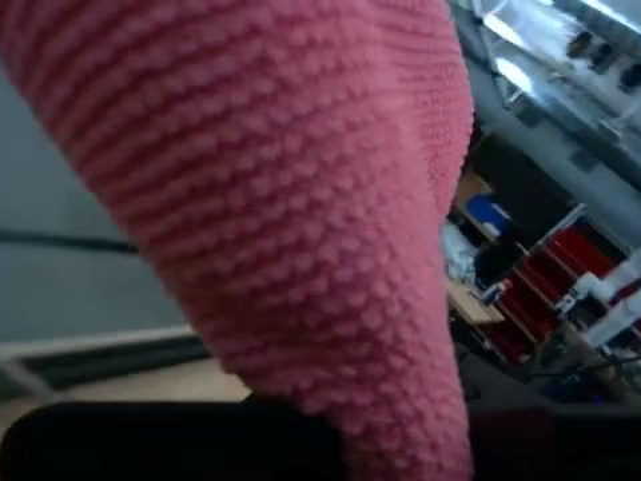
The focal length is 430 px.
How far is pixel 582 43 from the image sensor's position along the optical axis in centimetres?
381.1

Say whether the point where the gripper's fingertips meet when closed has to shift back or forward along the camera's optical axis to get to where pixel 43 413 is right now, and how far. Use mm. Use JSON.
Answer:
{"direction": "back", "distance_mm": 75}

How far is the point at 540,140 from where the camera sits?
4285mm

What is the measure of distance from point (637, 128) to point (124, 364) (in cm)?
426.5

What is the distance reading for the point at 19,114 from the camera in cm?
205.6

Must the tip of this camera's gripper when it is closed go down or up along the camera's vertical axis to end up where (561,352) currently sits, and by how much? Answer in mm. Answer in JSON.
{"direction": "down", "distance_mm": 546}

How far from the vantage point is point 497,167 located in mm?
4396

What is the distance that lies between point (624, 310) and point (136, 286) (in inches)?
85.63

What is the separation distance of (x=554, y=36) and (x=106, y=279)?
4.294 metres

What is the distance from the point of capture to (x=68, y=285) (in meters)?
1.526

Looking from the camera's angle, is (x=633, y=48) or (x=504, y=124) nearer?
(x=633, y=48)

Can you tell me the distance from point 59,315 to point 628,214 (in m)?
4.356

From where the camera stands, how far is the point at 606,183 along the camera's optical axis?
390.7 cm

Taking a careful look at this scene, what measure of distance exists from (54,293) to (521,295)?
342.3cm

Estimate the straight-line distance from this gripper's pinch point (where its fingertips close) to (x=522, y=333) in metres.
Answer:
3.613

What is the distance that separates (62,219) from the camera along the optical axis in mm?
1749

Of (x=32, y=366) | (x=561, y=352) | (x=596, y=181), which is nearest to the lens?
(x=32, y=366)

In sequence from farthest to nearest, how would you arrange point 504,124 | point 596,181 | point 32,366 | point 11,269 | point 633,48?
point 504,124, point 596,181, point 633,48, point 11,269, point 32,366

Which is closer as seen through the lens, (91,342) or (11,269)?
(91,342)

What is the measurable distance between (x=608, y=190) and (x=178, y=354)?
14.839 feet

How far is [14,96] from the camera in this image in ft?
7.023

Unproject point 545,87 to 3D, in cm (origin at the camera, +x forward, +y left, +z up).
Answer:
(422.6, -224.6, 152.6)

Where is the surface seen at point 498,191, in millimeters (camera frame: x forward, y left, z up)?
(4300, -1800, 491)

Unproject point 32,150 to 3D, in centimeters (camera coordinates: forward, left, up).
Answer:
(193.6, 127.0, 39.8)

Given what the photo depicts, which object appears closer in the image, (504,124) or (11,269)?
(11,269)

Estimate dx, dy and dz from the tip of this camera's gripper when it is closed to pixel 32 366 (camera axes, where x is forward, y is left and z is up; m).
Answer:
(0.169, 0.197, -0.060)

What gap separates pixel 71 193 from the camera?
190.9 centimetres
